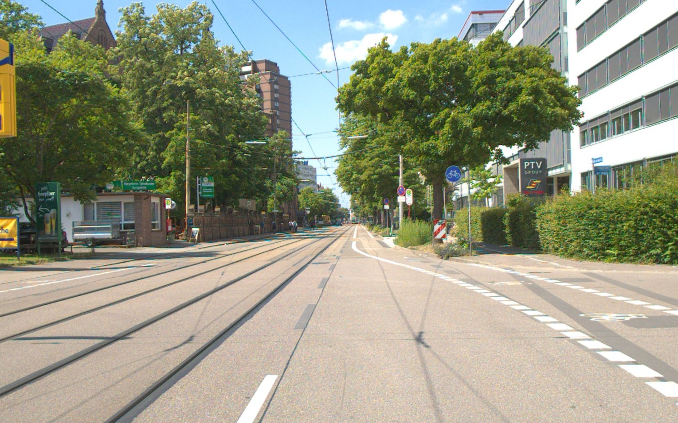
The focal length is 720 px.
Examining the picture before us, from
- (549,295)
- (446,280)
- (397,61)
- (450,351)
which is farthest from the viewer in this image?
(397,61)

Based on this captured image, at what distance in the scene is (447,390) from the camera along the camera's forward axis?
247 inches

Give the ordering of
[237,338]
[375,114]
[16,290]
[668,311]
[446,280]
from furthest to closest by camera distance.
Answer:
[375,114] → [16,290] → [446,280] → [668,311] → [237,338]

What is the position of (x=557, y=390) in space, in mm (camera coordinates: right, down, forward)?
(1866, 1456, 6118)

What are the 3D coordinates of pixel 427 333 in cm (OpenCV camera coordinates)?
(115, 151, 928)

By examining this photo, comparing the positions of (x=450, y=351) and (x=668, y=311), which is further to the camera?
(x=668, y=311)

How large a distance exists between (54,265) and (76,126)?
9989mm

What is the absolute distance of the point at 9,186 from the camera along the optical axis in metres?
31.8

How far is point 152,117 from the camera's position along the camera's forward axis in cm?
7099

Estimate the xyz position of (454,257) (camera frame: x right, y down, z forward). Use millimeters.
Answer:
(4287, 1625, 26655)

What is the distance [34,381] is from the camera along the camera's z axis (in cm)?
710

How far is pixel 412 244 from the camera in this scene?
37.5 m

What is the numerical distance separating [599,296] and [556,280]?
323 centimetres

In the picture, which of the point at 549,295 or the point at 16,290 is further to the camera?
the point at 16,290

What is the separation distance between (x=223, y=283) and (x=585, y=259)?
11.0 meters

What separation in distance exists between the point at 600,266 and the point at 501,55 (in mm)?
13209

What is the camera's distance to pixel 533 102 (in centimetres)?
2708

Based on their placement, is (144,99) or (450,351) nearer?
(450,351)

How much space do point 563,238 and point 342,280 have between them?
9205mm

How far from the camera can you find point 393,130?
29.9 m

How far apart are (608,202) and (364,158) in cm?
5064

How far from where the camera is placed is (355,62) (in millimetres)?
32817

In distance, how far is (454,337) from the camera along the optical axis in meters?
8.95
